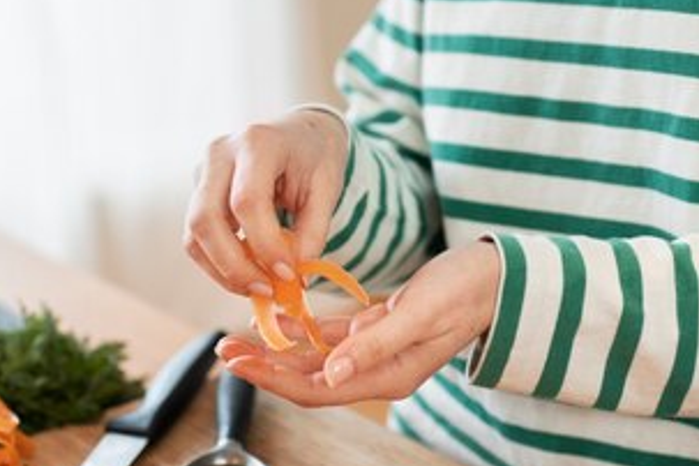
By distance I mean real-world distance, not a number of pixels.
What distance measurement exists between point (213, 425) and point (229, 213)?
9.7 inches

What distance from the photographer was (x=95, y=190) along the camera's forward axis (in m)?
2.59

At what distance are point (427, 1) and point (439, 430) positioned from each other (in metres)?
0.37

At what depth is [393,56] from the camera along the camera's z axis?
1.21 m

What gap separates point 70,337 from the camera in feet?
3.96

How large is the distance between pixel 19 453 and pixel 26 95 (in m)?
1.43

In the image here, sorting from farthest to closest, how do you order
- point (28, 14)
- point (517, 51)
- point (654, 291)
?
point (28, 14)
point (517, 51)
point (654, 291)

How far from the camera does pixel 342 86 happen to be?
4.21 feet

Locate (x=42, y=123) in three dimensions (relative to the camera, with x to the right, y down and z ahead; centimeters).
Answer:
(-55, -20, 245)

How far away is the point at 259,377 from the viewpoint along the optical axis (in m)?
0.90

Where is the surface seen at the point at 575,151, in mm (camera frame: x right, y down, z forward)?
(175, -63, 1044)

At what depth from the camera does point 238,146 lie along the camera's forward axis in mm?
976

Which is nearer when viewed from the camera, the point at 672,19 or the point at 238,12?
the point at 672,19

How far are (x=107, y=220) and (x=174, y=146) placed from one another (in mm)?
192

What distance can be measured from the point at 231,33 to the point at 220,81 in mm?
96

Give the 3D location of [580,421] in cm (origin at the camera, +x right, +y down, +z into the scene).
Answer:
(18, 14, 102)

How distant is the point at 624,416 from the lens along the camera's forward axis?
3.29 ft

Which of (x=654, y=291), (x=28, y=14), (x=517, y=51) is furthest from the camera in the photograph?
(x=28, y=14)

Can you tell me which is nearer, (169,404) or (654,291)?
(654,291)

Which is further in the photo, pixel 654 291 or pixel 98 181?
pixel 98 181

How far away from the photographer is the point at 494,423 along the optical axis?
42.4 inches

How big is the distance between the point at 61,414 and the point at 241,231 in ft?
1.00

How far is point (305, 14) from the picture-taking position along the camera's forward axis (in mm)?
2721
